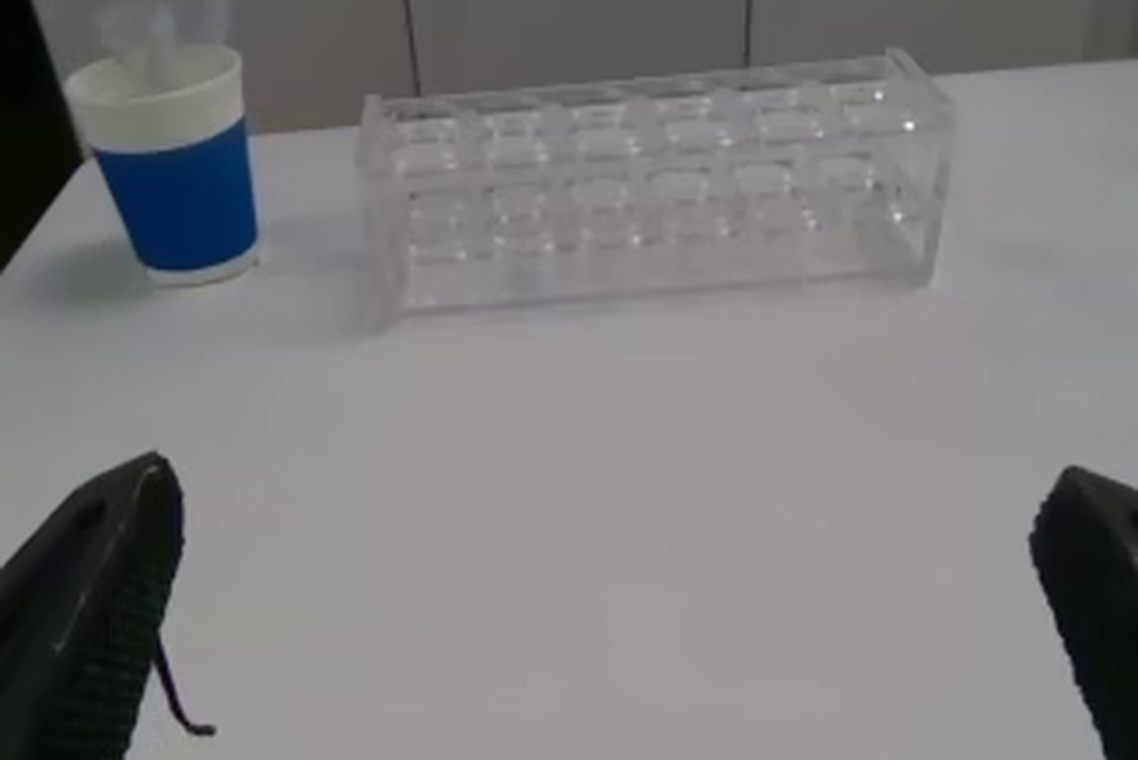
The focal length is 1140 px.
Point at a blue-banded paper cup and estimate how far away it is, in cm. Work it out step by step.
Pixel: (166, 138)
Opposite edges: (154, 92), (173, 280)
Apparent size = sqrt((173 - 154)^2 + (280 - 92)^2) = 189 px
Real size ≈ 8.5 cm
Depth = focal length * real size / apparent size = 1140 * 8.5 / 189 = 51.3 cm
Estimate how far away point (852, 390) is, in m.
0.422
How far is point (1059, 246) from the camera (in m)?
0.491
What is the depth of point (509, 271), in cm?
48.2
